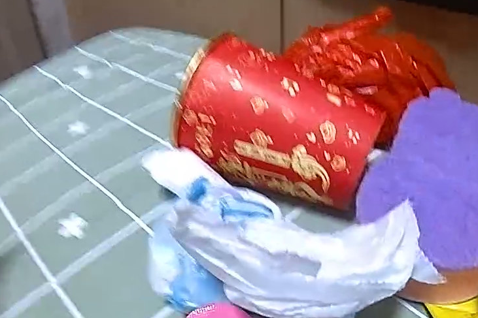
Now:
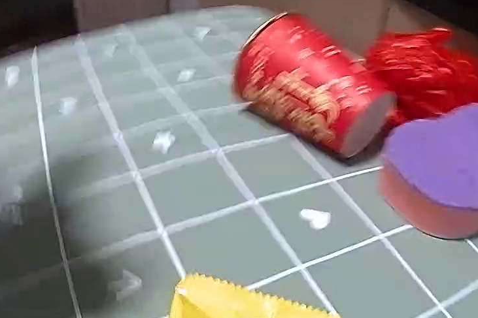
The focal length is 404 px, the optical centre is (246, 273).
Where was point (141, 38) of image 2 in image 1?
[19, 97]
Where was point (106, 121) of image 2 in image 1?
[4, 215]
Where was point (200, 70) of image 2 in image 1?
[91, 119]
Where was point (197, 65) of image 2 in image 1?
[87, 113]
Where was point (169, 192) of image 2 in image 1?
[99, 296]
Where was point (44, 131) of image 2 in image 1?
out of view
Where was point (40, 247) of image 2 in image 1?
out of view
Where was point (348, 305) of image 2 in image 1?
out of view
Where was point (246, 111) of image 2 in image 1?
hidden
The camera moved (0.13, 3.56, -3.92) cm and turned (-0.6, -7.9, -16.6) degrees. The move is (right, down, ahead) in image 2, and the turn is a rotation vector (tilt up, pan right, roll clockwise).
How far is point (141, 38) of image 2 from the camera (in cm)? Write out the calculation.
Same point in image 1: (19, 97)
Lens distortion: too large to triangulate
Depth by eye ≈ 34.5 cm
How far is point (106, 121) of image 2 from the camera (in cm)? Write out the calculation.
Same point in image 1: (4, 215)
Lens distortion: too large to triangulate
Depth by eye ≈ 24.9 cm
